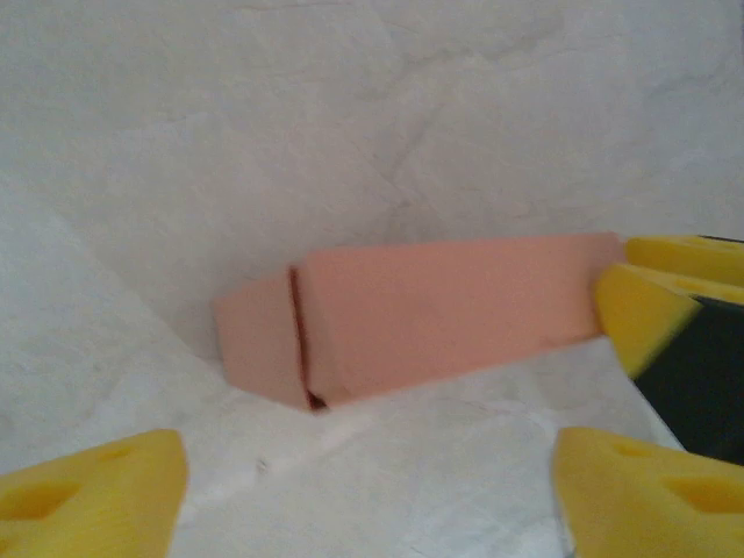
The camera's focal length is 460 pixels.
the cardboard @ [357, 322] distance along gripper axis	39 millimetres
